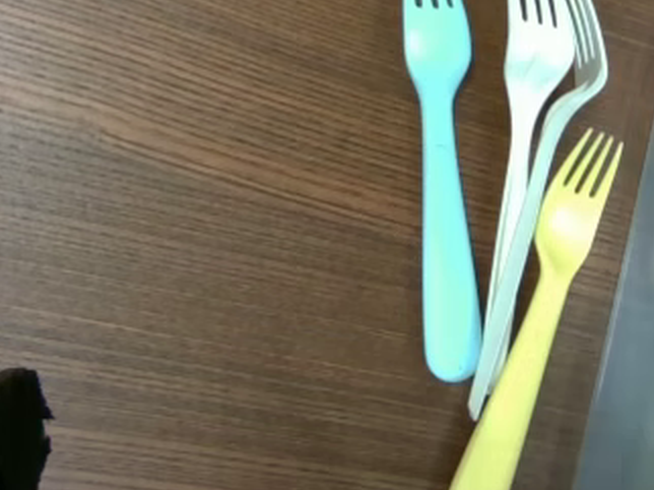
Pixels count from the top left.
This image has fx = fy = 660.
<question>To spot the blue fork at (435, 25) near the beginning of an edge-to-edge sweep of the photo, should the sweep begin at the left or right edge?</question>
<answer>right</answer>
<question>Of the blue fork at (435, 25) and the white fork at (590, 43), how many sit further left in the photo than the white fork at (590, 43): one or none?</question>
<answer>one</answer>
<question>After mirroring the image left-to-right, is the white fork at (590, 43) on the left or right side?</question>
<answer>left</answer>
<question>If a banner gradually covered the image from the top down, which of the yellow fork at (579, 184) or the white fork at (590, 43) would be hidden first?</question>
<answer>the white fork</answer>
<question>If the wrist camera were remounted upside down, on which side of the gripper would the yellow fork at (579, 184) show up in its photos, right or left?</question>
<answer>left</answer>
